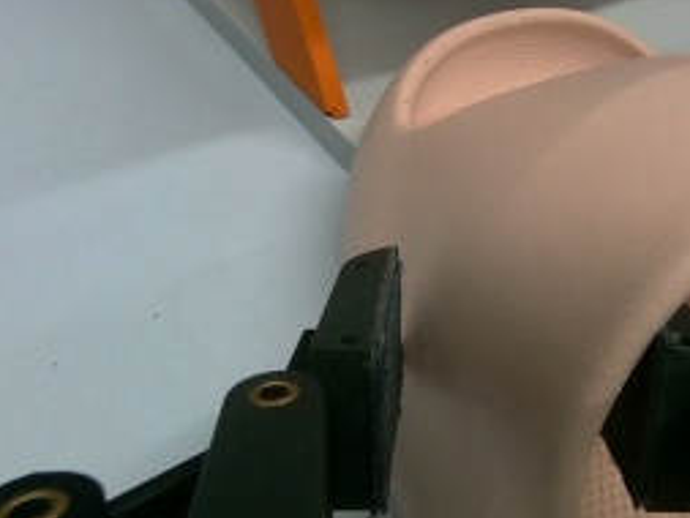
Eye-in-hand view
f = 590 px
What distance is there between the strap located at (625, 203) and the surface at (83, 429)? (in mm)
The Euclidean distance from the strap located at (625, 203) to the surface at (83, 429) measures 117 mm.
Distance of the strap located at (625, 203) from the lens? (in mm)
The strap located at (625, 203) has a depth from the camera of 70 mm.
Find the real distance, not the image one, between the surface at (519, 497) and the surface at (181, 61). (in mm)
The distance from the surface at (519, 497) to the surface at (181, 61) is 205 mm.
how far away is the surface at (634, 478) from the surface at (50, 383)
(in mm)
As the crow flies, the surface at (50, 383) to the surface at (634, 478) is 122 mm.
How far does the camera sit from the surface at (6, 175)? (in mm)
Along the camera's viewing axis, the surface at (6, 175) is 186 mm out.
